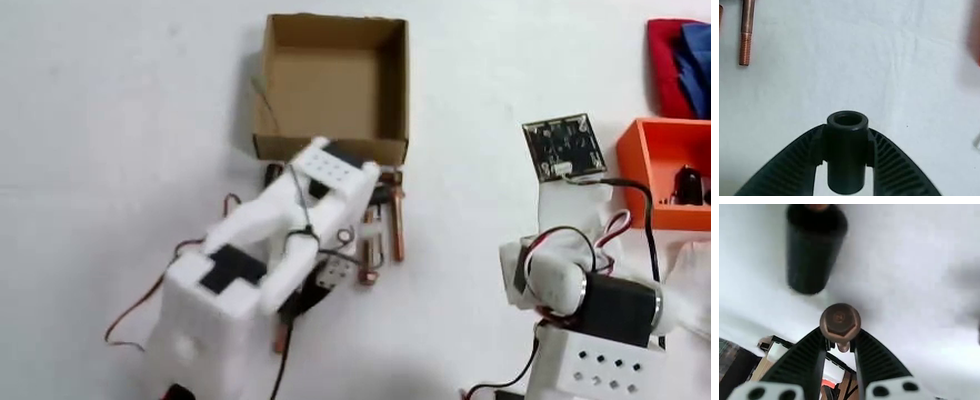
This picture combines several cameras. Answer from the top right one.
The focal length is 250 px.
Q: Is the black sleeve near (847, 157) set back farther from the camera than the surface at (967, 113)?
A: no
Q: At what distance from the camera does the surface at (897, 123) appear?
A: The depth is 25.6 centimetres.
Q: Find the real distance, not the image one, between the black sleeve near (847, 157) and the surface at (832, 137).
A: Close to 1.2 centimetres.
Q: Checking: how far is the surface at (777, 117) from the surface at (868, 40)?
A: About 11.5 centimetres apart.
Q: What's the straight distance from the surface at (897, 123) over to the surface at (952, 23)?
A: Straight line: 11.9 centimetres.
Q: Please tell me the depth of the surface at (868, 40) as seen from the camera.
A: Roughly 25.3 centimetres from the viewpoint.
Q: How far is the surface at (952, 23) from me, looking through this camera?
A: Depth: 26.4 centimetres.
